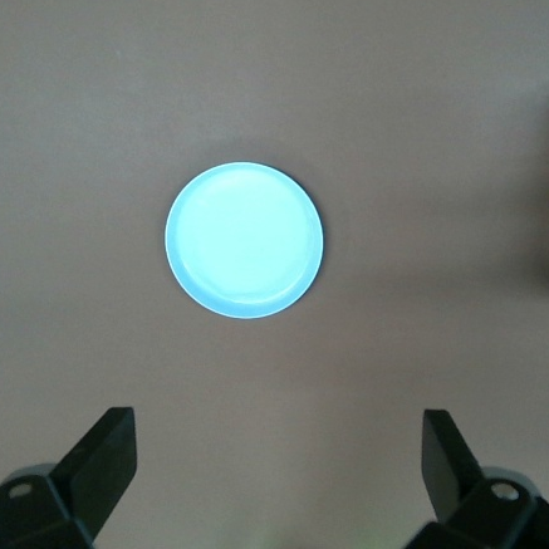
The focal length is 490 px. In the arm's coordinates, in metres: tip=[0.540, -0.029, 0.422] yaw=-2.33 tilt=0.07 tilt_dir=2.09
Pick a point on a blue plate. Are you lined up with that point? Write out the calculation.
Blue plate: at (243, 228)
Where the gripper would land: (308, 249)
Gap right in the picture ≈ -0.077 m
Gap up in the picture ≈ 0.026 m
Picture right, in the arm's axes = (cos(yaw), sin(yaw)) = (cos(-2.33), sin(-2.33)) = (-0.688, -0.725)
Picture up, in the arm's axes = (-sin(yaw), cos(yaw)) = (0.725, -0.688)
Move = gap right × picture right + gap up × picture up = -0.077 × (-0.688, -0.725) + 0.026 × (0.725, -0.688) = (0.072, 0.038) m
Goal = tip + move = (0.540, -0.029) + (0.072, 0.038) = (0.612, 0.009) m
Length of the move = √(0.072² + 0.038²) = 0.081 m
Lined up (within 0.02 m)? 0.081 ≥ 0.02, so no
